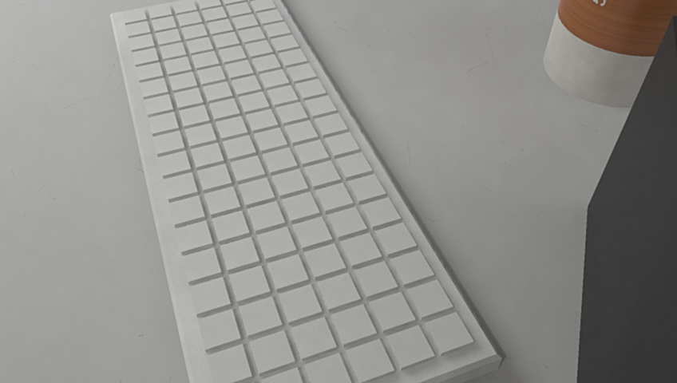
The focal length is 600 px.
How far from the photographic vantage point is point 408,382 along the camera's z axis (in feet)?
0.824

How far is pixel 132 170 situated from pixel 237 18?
152 mm

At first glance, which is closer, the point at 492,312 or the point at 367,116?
the point at 492,312

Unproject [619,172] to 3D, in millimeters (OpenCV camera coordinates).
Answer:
(131, -9, 279)

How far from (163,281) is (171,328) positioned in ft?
0.094

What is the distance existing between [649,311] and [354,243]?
0.141 metres

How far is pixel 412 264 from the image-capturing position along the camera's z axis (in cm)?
28.9

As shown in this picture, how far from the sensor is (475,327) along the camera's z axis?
0.882 feet

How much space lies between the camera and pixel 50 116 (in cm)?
39.5

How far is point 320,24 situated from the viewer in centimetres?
47.1

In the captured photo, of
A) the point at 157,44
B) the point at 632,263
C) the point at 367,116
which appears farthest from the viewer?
the point at 157,44

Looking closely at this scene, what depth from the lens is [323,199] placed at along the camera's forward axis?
0.319 metres

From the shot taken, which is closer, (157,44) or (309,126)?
(309,126)

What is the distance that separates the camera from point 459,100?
403mm

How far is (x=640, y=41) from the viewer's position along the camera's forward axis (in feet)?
1.184

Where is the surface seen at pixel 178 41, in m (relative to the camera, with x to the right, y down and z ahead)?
(-0.114, -0.107, 0.426)

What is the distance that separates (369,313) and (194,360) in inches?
3.15
